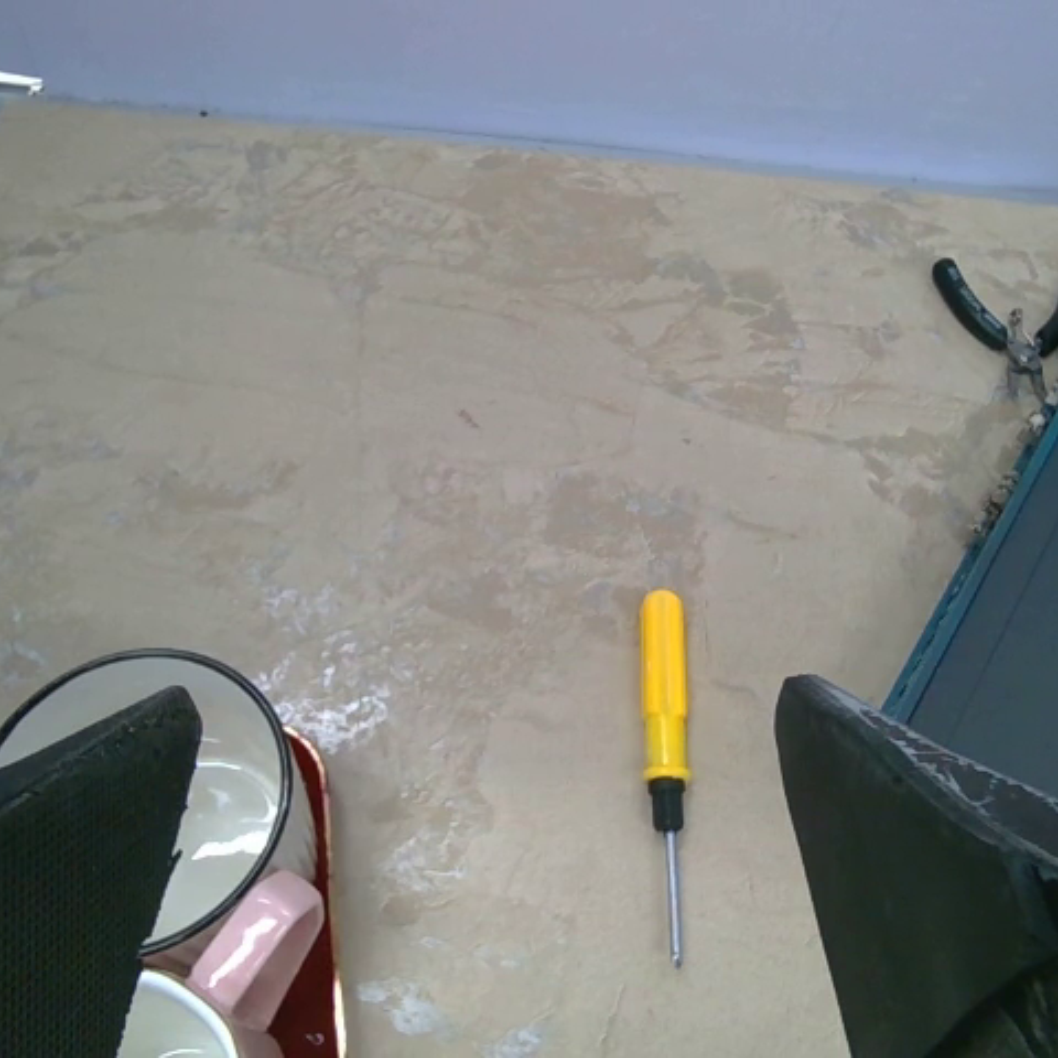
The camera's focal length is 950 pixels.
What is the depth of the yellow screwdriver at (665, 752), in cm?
36.9
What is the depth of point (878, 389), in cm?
47.8
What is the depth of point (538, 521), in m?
0.429
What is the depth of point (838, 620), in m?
0.417
